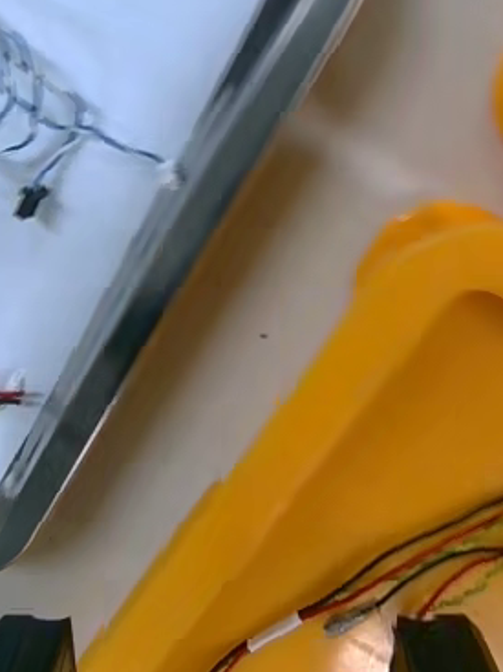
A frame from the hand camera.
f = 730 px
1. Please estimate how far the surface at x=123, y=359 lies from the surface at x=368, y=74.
It's about 10.7 cm.
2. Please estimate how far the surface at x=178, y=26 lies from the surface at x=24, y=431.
It's about 14.3 cm.
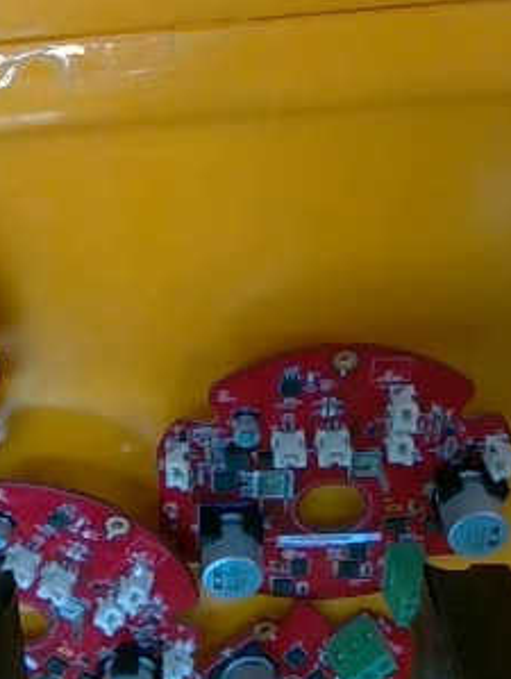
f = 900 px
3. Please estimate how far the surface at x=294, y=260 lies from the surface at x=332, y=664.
It's about 12.3 cm.
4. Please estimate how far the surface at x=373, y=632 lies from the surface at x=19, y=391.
It's about 12.3 cm.
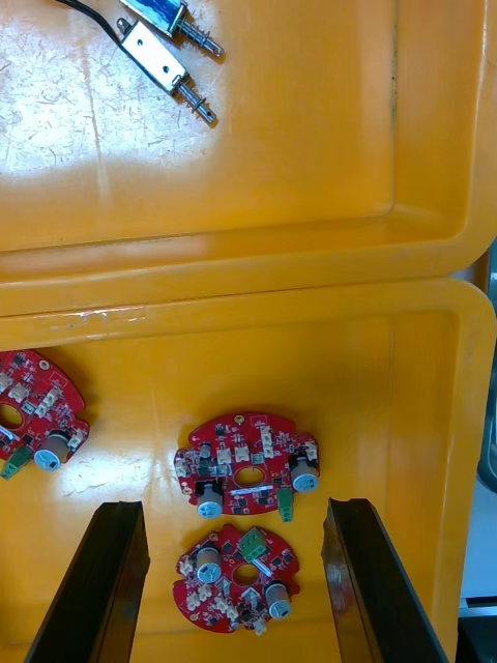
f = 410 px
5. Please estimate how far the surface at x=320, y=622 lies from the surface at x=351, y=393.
It's about 20.8 cm.
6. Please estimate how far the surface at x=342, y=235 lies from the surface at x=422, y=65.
It's about 8.1 cm.
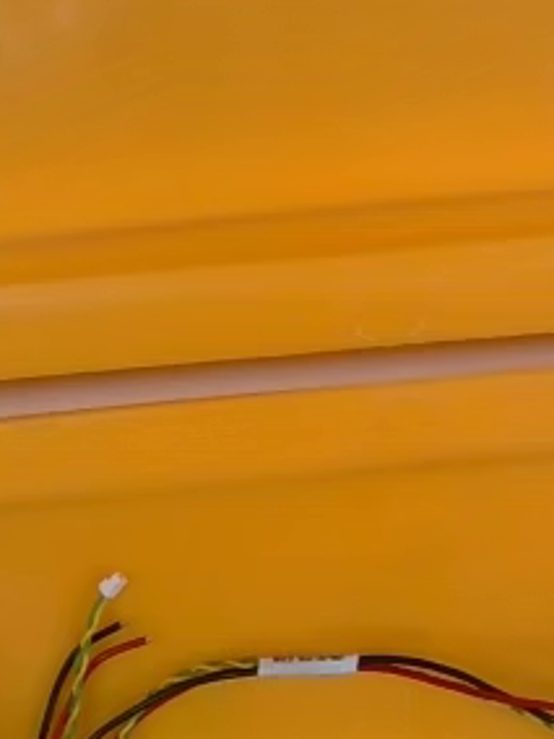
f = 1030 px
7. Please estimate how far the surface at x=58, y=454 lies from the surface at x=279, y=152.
It's about 8.7 cm.
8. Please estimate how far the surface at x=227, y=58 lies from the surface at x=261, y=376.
It's about 8.2 cm.
